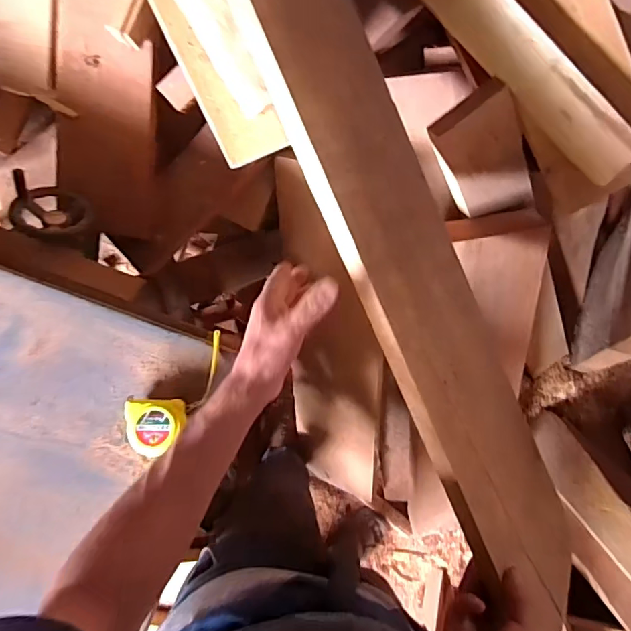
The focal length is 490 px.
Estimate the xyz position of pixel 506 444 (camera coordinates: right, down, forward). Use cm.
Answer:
(26.7, 17.5, 65.9)

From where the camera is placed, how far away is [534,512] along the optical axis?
659 millimetres

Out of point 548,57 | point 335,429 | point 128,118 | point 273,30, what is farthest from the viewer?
point 335,429

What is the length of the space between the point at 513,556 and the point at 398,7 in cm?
79.4

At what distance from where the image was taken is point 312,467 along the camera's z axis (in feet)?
4.296

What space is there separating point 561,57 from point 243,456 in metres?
1.131

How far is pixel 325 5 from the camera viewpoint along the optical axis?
599mm

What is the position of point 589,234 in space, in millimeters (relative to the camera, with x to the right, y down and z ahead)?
(632, -186, 1054)

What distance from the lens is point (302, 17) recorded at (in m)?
0.548

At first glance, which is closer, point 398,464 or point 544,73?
point 544,73

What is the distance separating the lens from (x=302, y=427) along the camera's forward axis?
1.225 meters

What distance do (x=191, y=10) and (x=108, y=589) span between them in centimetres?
68.1

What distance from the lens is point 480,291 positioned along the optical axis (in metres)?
0.805

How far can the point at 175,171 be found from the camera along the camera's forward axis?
846 millimetres

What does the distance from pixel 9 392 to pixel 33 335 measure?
0.076 m

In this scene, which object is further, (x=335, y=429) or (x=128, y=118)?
(x=335, y=429)

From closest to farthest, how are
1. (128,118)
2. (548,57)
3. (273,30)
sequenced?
(273,30)
(548,57)
(128,118)

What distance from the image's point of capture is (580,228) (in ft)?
3.371

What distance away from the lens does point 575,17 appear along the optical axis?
0.661 m

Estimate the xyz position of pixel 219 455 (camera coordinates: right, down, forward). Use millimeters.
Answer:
(-83, 126, 467)

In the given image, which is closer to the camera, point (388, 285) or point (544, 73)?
point (388, 285)

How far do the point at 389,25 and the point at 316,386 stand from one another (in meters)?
0.733

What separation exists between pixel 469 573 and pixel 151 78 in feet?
2.794
